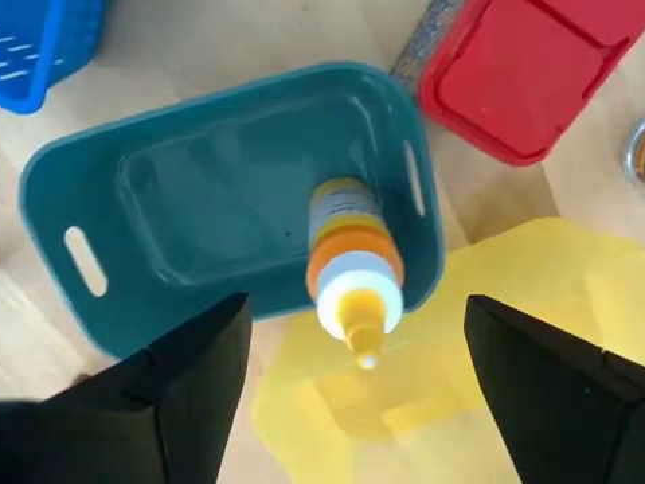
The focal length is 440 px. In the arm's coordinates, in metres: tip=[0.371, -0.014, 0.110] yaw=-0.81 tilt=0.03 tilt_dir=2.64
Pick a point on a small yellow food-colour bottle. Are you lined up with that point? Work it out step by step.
Small yellow food-colour bottle: at (355, 270)
Spot straight below the gripper: (358, 267)
Gap right in the picture ≈ -0.001 m
Gap up in the picture ≈ -0.001 m
Picture right, in the arm's axes = (cos(yaw), sin(yaw)) = (cos(-0.81), sin(-0.81)) = (0.689, -0.724)
Picture up, in the arm's axes = (-sin(yaw), cos(yaw)) = (0.724, 0.689)
Move = gap right × picture right + gap up × picture up = -0.001 × (0.689, -0.724) + (-0.001) × (0.724, 0.689) = (-0.001, 0.000) m
Goal = tip + move = (0.371, -0.014) + (-0.001, 0.000) = (0.370, -0.014) m
Distance to move = √((-0.001)² + 0.000²) = 0.001 m
Lined up (within 0.02 m)? 0.001 < 0.02, so yes
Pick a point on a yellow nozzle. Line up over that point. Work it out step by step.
Yellow nozzle: at (360, 313)
Spot straight below the gripper: (358, 267)
Gap right in the picture ≈ 0.000 m
Gap up in the picture ≈ -0.010 m
Picture right, in the arm's axes = (cos(yaw), sin(yaw)) = (cos(-0.81), sin(-0.81)) = (0.689, -0.724)
Picture up, in the arm's axes = (-sin(yaw), cos(yaw)) = (0.724, 0.689)
Move = gap right × picture right + gap up × picture up = 0.000 × (0.689, -0.724) + (-0.010) × (0.724, 0.689) = (-0.007, -0.007) m
Goal = tip + move = (0.371, -0.014) + (-0.007, -0.007) = (0.364, -0.021) m
Distance to move = √((-0.007)² + (-0.007)²) = 0.010 m
Already lined up (within 0.02 m)? 0.010 < 0.02, so yes
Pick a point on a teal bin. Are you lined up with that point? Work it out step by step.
Teal bin: at (182, 183)
Spot straight below the gripper: (358, 267)
Gap right in the picture ≈ -0.084 m
Gap up in the picture ≈ 0.004 m
Picture right, in the arm's axes = (cos(yaw), sin(yaw)) = (cos(-0.81), sin(-0.81)) = (0.689, -0.724)
Picture up, in the arm's axes = (-sin(yaw), cos(yaw)) = (0.724, 0.689)
Move = gap right × picture right + gap up × picture up = -0.084 × (0.689, -0.724) + 0.004 × (0.724, 0.689) = (-0.055, 0.064) m
Goal = tip + move = (0.371, -0.014) + (-0.055, 0.064) = (0.316, 0.050) m
Distance to move = √((-0.055)² + 0.064²) = 0.084 m
Lined up (within 0.02 m)? 0.084 ≥ 0.02, so no
